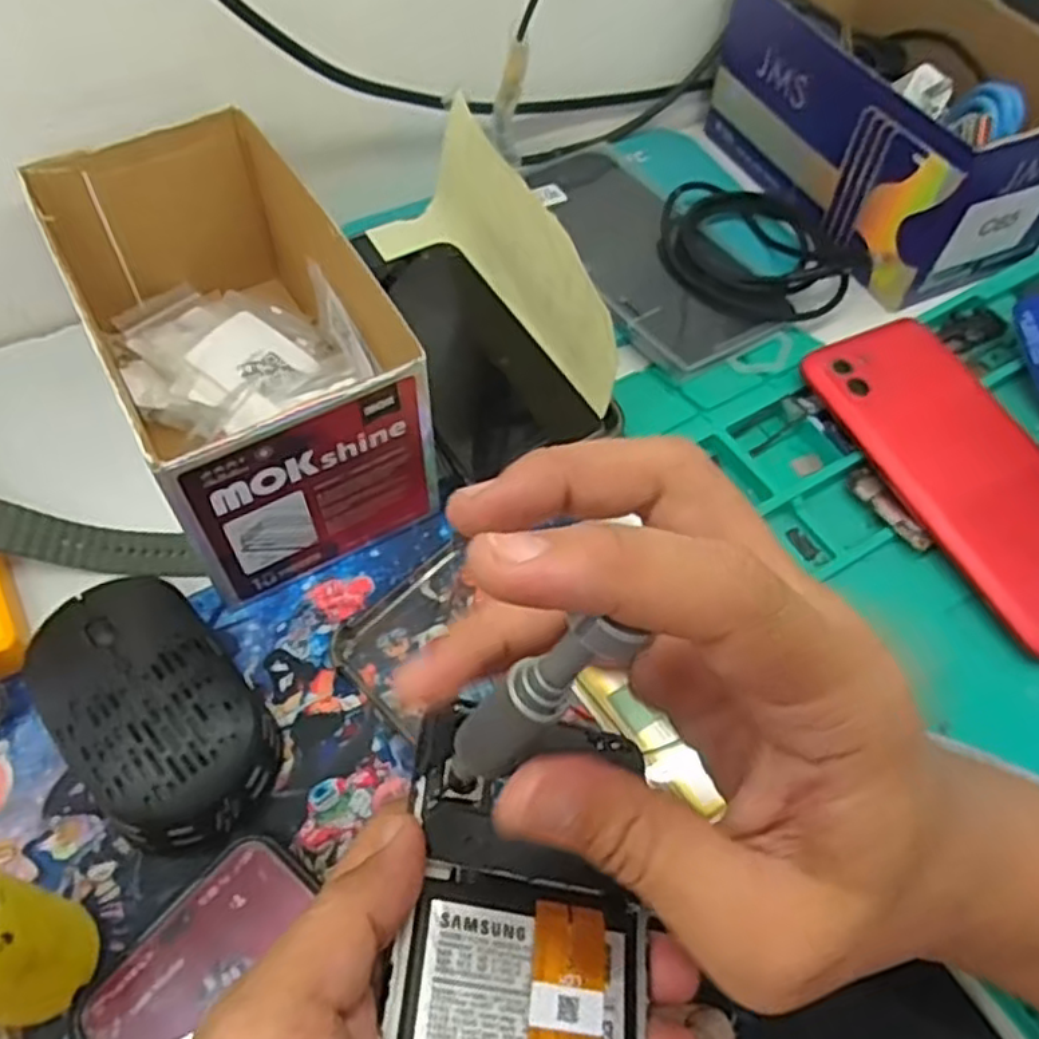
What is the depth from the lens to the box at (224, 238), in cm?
35.3
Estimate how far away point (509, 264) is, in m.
0.357
